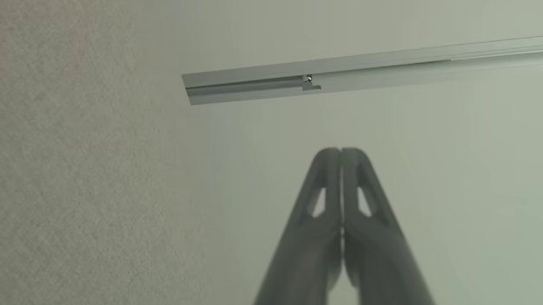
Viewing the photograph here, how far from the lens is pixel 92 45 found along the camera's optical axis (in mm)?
264

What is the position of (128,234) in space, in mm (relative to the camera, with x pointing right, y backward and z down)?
(-88, -289, 51)

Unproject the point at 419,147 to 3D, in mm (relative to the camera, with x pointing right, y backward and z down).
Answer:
(273, -758, -9)

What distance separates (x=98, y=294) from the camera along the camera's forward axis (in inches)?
9.95

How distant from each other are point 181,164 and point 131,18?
12.9 cm

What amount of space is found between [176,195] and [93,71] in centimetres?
13.9

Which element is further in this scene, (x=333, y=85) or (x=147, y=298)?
(x=333, y=85)

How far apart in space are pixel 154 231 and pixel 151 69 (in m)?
0.122

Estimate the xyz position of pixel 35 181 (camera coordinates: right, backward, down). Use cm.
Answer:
(-10.5, -21.3, 1.3)

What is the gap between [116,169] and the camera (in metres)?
0.282

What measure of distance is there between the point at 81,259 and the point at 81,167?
0.048 metres

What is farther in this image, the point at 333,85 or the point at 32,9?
the point at 333,85

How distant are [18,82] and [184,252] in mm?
211

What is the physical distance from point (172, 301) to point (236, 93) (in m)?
0.435

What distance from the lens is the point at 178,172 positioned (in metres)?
0.386

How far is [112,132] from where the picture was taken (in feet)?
0.914

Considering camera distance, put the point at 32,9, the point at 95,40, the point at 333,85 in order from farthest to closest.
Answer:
the point at 333,85
the point at 95,40
the point at 32,9

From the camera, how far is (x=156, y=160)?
340 mm

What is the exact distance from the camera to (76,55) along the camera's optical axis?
24.8 centimetres

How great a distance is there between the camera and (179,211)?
378mm

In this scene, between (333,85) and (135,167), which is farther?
(333,85)

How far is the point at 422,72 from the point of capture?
67.3 centimetres

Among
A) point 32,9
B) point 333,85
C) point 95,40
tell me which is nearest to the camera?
point 32,9
